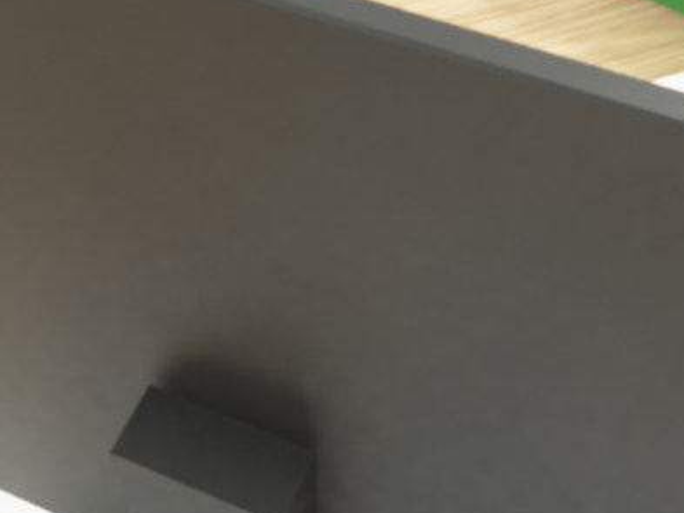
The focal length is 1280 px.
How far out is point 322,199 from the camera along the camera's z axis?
0.269m

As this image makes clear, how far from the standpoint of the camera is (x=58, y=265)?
1.132 feet

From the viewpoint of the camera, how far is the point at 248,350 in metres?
0.338

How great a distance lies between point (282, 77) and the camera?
0.796ft
